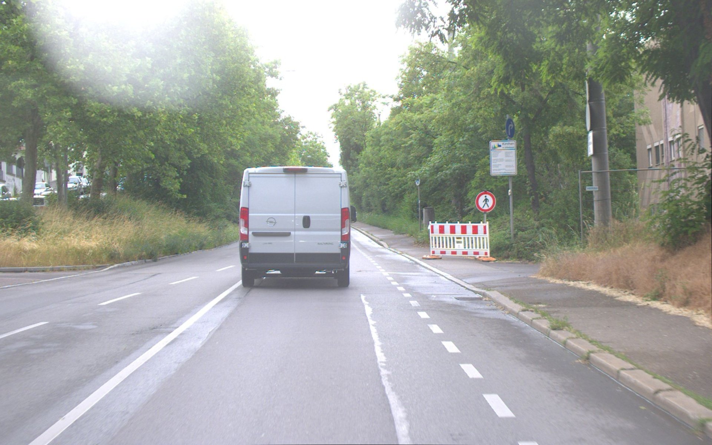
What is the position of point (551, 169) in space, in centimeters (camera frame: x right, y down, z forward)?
(688, -169, 4420)

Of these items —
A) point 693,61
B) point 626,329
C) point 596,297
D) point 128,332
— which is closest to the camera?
point 626,329

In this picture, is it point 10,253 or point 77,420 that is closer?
point 77,420

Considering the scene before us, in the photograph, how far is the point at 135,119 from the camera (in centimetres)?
4263

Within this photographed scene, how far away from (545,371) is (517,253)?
24.3 meters

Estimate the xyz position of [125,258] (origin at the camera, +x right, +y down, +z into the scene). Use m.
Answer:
(-6.51, 1.15, 36.18)

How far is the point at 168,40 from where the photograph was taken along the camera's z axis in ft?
131

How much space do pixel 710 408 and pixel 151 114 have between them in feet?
100

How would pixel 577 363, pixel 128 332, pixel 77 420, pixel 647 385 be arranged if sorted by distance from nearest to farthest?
pixel 77 420 < pixel 647 385 < pixel 577 363 < pixel 128 332

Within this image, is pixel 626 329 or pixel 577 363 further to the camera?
pixel 626 329

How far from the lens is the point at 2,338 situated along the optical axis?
49.3 feet

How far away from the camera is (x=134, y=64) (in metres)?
37.3

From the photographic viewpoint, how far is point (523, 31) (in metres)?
21.5

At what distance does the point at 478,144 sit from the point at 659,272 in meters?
27.1

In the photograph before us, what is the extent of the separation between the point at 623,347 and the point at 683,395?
121 inches

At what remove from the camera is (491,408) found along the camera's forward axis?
30.9ft

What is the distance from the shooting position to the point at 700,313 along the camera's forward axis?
15.3m

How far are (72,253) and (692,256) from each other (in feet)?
65.3

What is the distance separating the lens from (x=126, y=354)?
42.3ft

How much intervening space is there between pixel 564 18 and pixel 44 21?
857 inches

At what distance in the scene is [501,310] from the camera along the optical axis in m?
18.3

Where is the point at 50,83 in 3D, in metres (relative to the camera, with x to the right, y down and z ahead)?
(-9.05, -3.97, 37.90)

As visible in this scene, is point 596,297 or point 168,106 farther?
point 168,106
